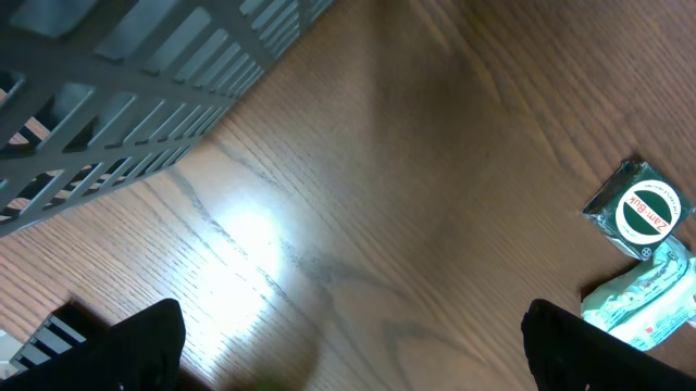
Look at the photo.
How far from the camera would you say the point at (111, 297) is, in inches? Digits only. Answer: 12.2
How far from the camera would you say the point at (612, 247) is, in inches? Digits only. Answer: 12.9
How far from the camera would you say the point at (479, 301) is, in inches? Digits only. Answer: 12.9
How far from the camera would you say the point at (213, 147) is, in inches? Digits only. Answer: 11.6
